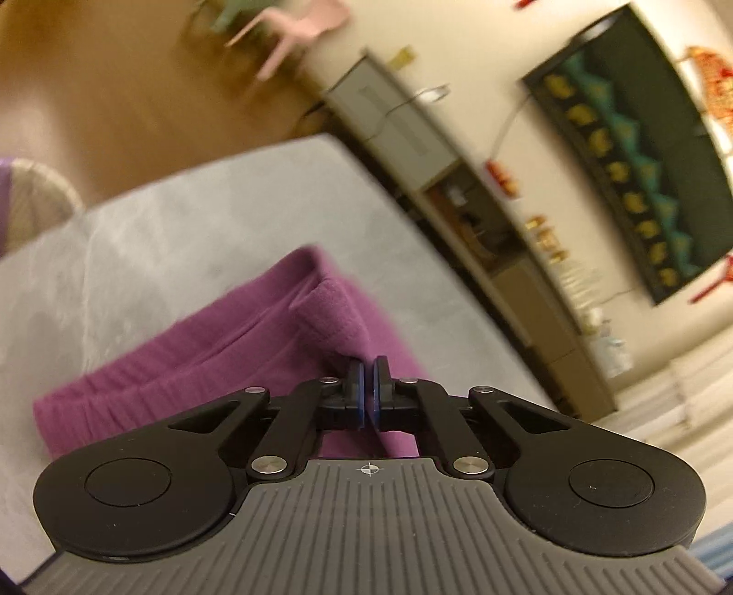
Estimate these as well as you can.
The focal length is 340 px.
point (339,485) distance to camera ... 2 in
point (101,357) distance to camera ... 6 in
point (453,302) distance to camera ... 19 in
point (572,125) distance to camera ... 51 in
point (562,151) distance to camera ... 57 in
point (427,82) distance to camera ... 61 in
